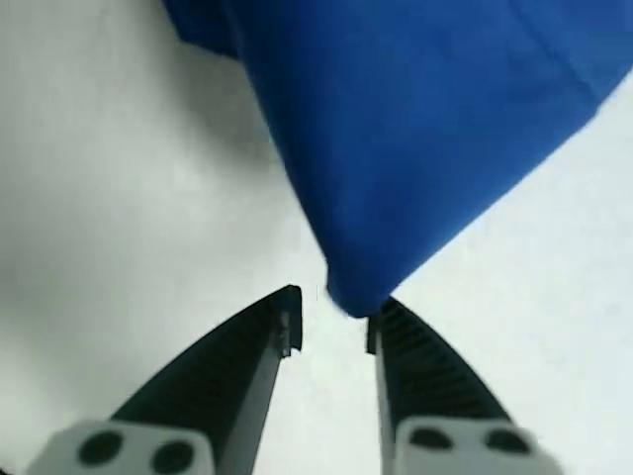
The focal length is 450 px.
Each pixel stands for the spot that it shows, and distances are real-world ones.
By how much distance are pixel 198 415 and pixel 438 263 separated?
10.7cm

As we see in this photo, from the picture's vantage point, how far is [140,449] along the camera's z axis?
70 millimetres

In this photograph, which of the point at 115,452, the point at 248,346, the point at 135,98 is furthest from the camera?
the point at 135,98

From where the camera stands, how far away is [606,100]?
14.1 centimetres

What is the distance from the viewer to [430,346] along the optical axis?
104mm

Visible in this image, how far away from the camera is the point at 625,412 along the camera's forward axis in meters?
0.19

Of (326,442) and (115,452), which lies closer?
(115,452)

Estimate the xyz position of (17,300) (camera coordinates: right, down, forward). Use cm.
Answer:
(-11.2, 2.6, 17.2)

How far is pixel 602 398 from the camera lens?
186 mm

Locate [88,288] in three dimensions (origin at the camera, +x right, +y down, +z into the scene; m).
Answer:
(-0.084, 0.022, 0.170)

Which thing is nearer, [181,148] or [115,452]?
[115,452]

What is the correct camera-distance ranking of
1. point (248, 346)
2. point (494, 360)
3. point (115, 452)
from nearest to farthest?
1. point (115, 452)
2. point (248, 346)
3. point (494, 360)

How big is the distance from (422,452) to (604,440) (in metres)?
0.17

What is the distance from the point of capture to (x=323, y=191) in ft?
0.43

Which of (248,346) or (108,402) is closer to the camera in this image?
(248,346)

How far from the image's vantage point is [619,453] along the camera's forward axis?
0.20 m

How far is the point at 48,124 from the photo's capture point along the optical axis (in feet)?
0.48

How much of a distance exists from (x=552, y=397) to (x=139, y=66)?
200mm

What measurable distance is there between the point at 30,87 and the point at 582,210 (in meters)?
0.19

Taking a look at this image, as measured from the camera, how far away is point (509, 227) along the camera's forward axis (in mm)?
158

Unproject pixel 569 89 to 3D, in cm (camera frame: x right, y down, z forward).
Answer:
(7.9, -4.3, 13.8)

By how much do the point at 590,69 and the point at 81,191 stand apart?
0.17 metres

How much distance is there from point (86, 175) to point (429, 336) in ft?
0.40
